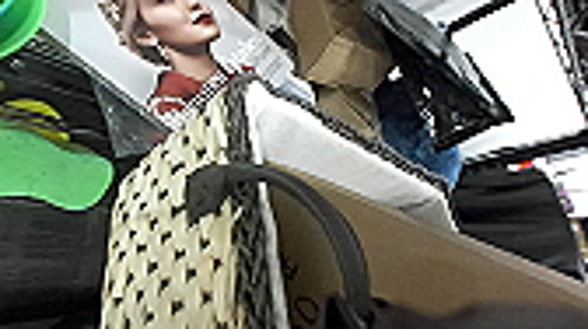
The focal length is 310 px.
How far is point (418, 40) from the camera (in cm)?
42.5
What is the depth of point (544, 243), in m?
1.159
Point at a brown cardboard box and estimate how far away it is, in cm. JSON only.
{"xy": [344, 54], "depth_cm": 45.8}
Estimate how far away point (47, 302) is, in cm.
72.7
